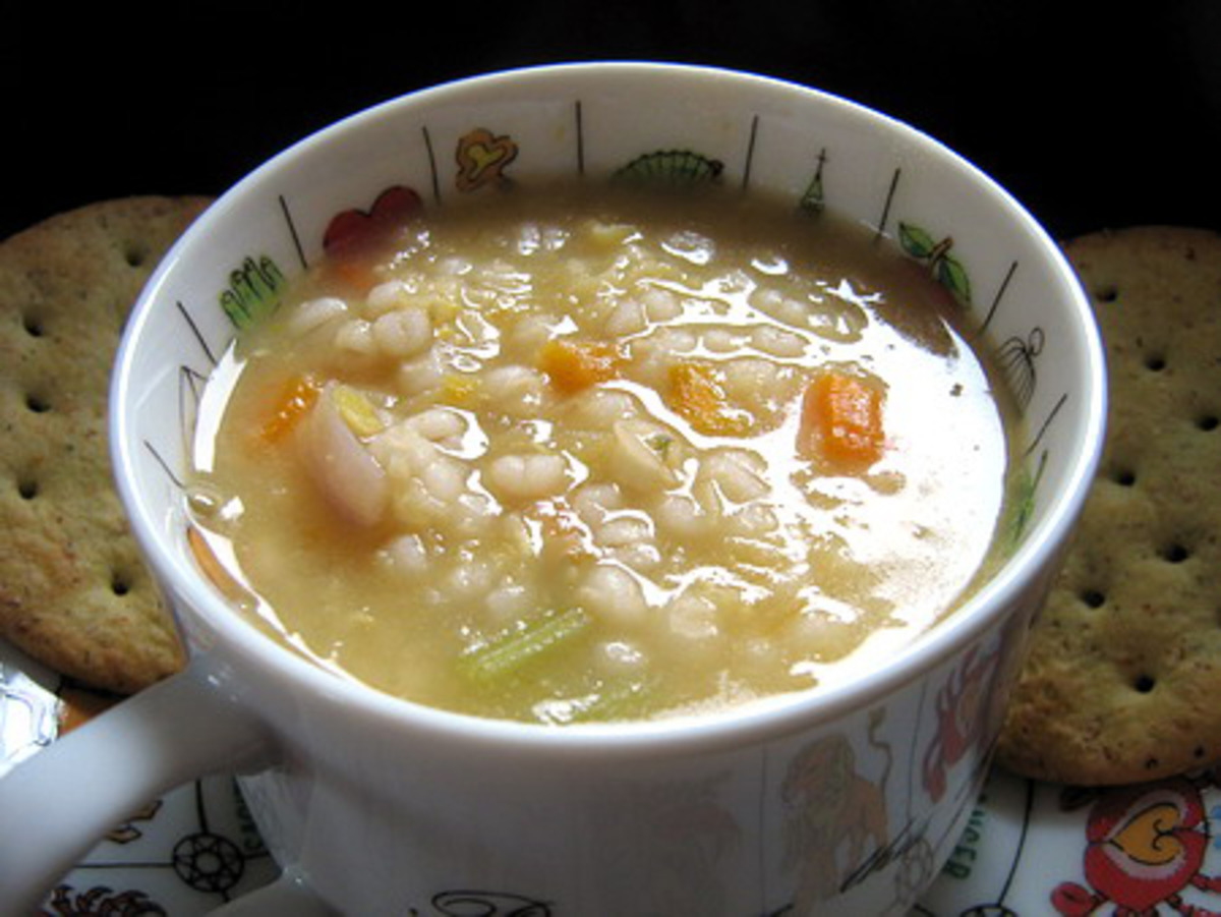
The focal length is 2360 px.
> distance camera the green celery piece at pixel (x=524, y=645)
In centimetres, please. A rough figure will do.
Depth: 22 centimetres.
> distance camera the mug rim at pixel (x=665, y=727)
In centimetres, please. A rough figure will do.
Depth: 19 centimetres.
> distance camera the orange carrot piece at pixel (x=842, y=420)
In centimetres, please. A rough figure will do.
Depth: 24 centimetres.
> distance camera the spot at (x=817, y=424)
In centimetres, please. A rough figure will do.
Depth: 24 centimetres.
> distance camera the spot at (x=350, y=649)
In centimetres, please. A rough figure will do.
Depth: 22 centimetres.
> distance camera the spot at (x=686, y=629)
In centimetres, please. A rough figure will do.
Depth: 22 centimetres.
